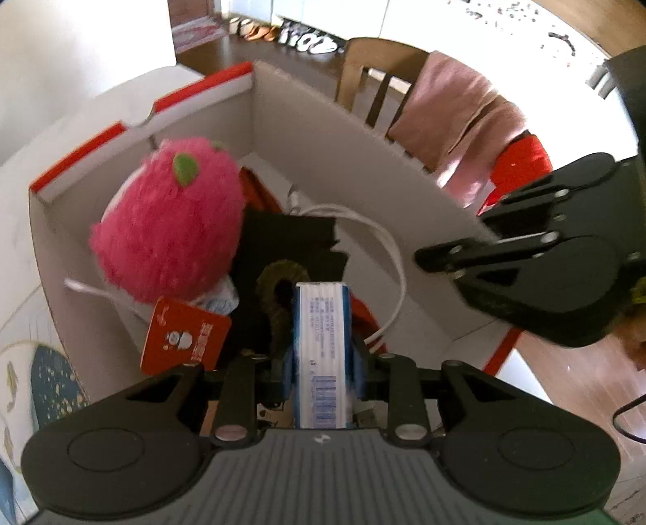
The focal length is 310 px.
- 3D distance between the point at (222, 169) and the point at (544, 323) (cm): 15.5
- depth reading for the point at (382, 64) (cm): 48.6
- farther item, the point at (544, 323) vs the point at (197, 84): point at (197, 84)
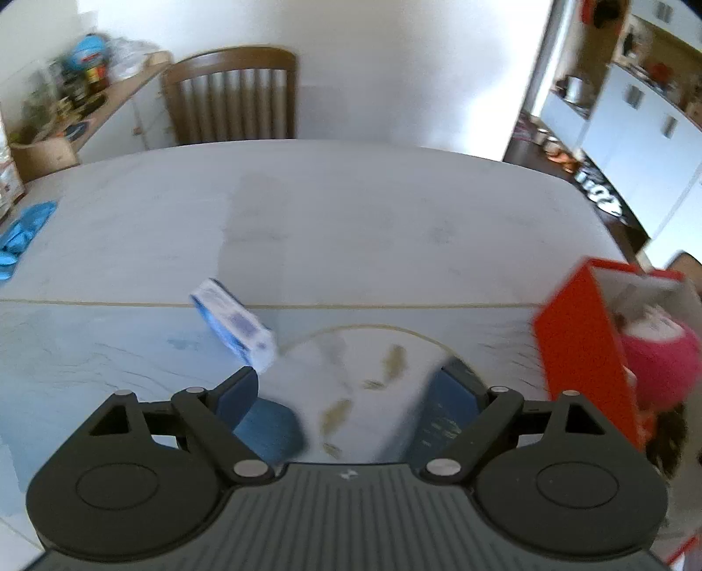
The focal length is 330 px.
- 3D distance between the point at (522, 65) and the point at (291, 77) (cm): 82.8
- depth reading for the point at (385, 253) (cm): 35.0
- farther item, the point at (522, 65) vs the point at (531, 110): point at (531, 110)
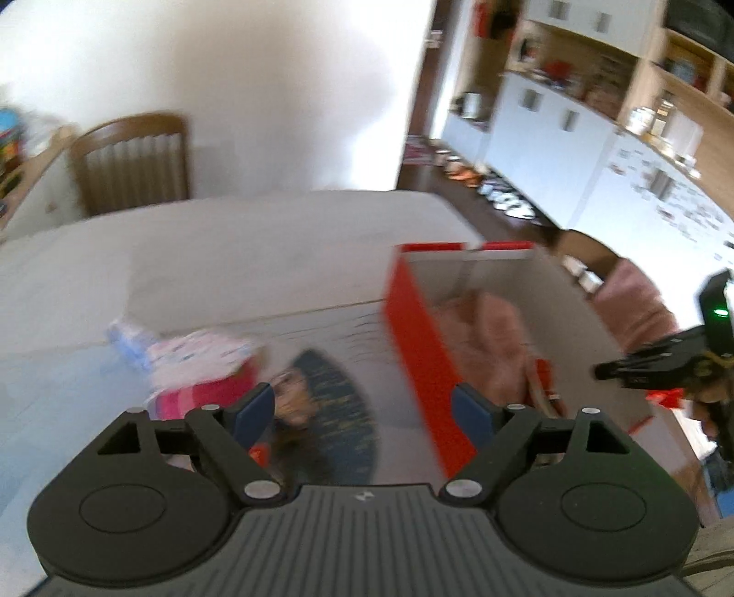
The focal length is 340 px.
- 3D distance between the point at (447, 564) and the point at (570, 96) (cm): 241.4
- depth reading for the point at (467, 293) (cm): 43.9
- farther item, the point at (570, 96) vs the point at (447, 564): point at (570, 96)
